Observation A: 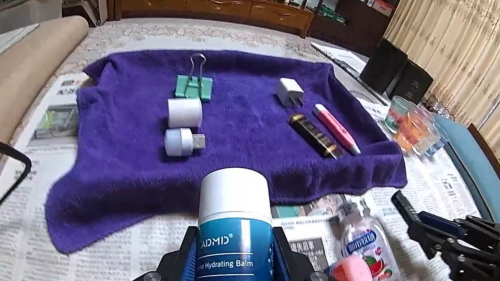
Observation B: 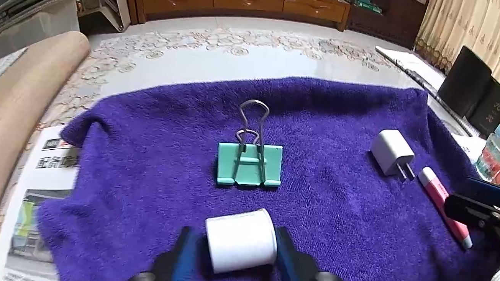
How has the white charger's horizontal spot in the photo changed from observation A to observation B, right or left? right
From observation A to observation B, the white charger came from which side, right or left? left
